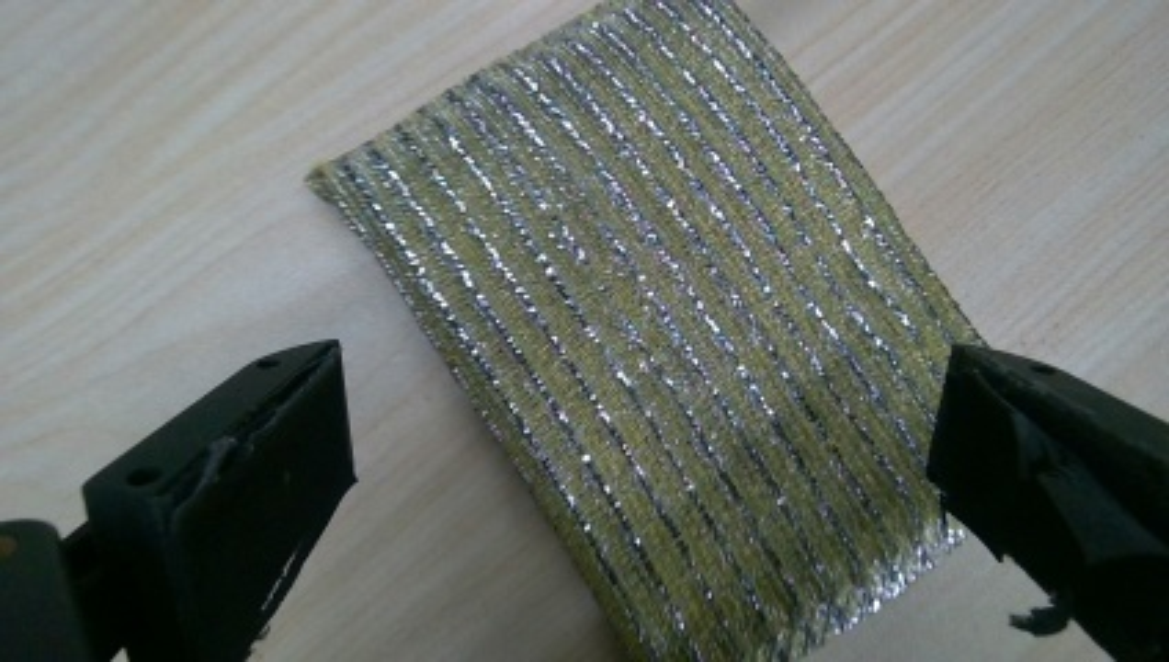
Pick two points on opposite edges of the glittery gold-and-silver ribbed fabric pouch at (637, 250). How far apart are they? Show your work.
Real size: about 13.3 cm
Endpoints: (507, 59), (879, 603)
Size in the image = sqrt((879 - 507)^2 + (603 - 59)^2) = 659 px
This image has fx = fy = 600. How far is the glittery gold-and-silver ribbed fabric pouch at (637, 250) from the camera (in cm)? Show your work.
Depth = focal length * real size / size in the image = 600 * 13.3 / 659 = 12.1 cm
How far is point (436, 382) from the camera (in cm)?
11.9
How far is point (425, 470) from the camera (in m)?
0.117
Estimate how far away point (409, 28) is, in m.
0.131
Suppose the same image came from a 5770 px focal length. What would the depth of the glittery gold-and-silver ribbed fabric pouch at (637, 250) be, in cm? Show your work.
Depth = focal length * real size / size in the image = 5770 * 13.3 / 659 = 116.5 cm
